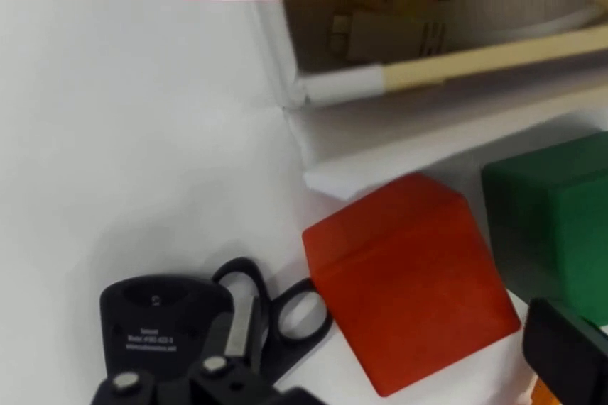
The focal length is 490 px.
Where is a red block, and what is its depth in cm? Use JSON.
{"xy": [401, 263], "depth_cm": 14.5}
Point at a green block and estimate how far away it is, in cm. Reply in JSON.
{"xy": [606, 203], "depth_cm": 14.0}
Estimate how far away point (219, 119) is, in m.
0.177
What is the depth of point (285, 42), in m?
0.082
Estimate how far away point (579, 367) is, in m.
0.126
